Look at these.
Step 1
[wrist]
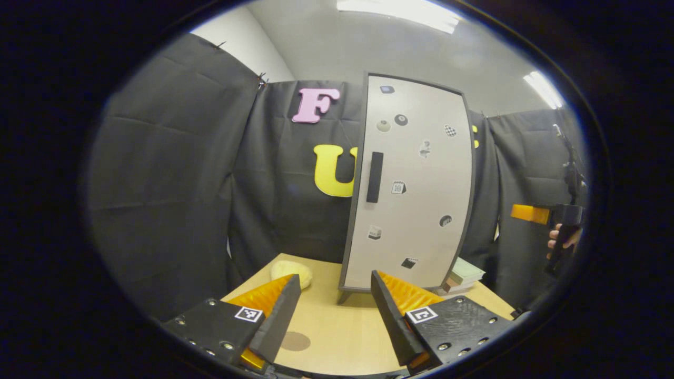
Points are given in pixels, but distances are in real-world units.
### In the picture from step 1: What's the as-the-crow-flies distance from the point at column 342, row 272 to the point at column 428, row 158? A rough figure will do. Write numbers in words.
fifty centimetres

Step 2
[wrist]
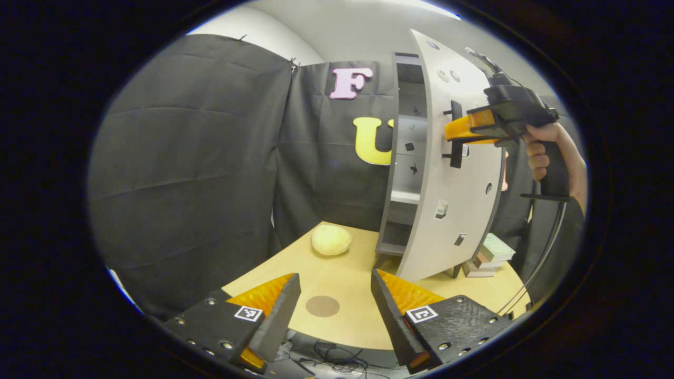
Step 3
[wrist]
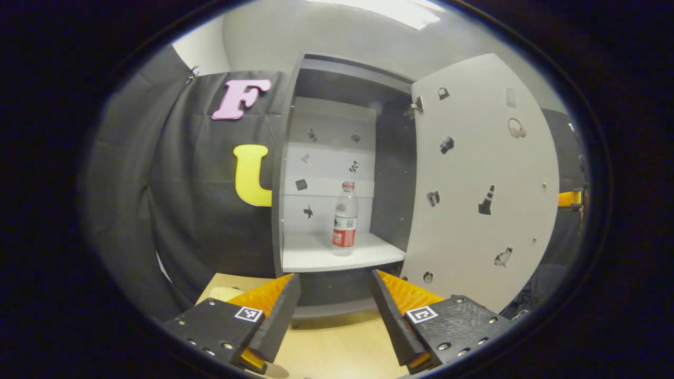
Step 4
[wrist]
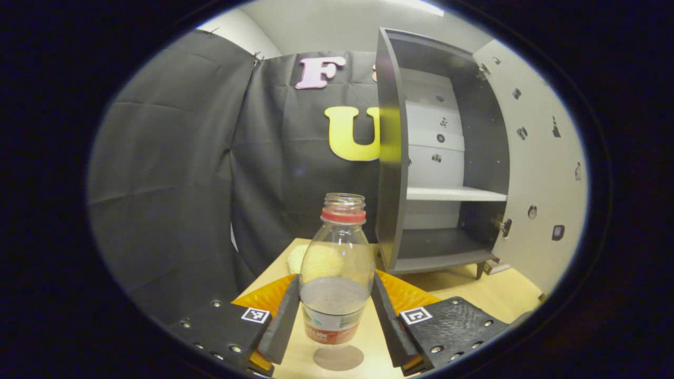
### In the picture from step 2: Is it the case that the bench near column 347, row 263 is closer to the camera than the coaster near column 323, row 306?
no

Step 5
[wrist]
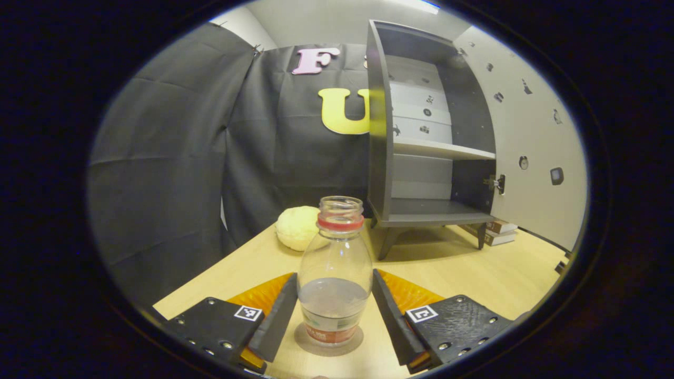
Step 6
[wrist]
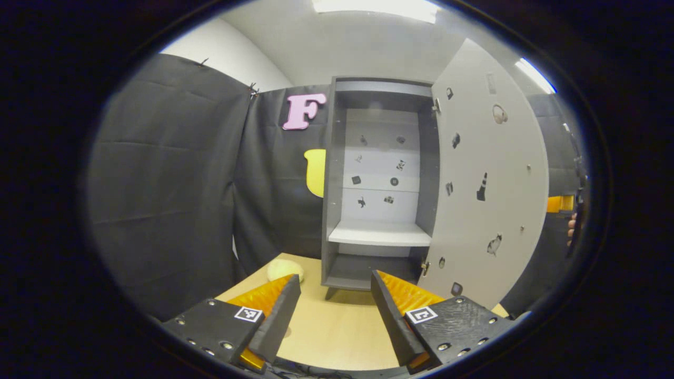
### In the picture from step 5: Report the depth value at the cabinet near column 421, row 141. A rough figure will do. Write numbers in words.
thirty-six centimetres

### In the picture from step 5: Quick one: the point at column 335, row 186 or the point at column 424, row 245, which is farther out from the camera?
the point at column 335, row 186

